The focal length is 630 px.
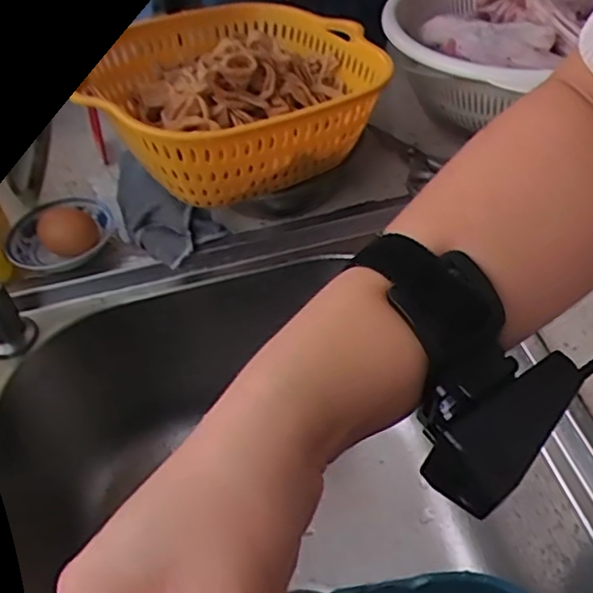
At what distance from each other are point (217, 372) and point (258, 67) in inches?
11.91

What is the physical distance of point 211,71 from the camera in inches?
19.49

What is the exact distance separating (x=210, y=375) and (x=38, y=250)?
0.674ft

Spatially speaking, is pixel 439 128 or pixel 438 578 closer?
pixel 438 578

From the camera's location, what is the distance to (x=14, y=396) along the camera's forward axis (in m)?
0.507

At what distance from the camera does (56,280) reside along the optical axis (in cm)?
54.6

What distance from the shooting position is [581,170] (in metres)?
0.245

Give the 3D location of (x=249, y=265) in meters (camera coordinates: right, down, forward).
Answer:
(-0.042, -0.027, 0.560)

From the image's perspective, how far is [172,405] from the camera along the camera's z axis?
655mm

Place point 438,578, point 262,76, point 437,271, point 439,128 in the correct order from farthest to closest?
point 439,128 → point 262,76 → point 438,578 → point 437,271

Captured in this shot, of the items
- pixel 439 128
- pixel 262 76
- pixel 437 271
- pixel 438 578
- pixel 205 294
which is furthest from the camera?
pixel 439 128

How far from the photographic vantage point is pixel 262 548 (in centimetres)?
18.6

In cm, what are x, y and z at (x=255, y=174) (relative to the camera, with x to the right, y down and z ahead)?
(-3.1, -9.2, 47.8)

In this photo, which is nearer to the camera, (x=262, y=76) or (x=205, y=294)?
(x=262, y=76)

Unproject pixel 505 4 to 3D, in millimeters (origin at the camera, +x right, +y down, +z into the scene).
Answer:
(207, -290, 630)

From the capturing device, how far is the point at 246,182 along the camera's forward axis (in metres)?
0.481

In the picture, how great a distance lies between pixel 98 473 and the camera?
0.596 m

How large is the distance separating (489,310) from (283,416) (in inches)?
3.39

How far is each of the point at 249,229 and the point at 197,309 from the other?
8.7 cm

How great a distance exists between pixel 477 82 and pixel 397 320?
1.233 feet

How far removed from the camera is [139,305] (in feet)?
1.826

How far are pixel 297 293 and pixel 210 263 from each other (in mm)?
88

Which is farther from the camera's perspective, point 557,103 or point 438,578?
point 438,578
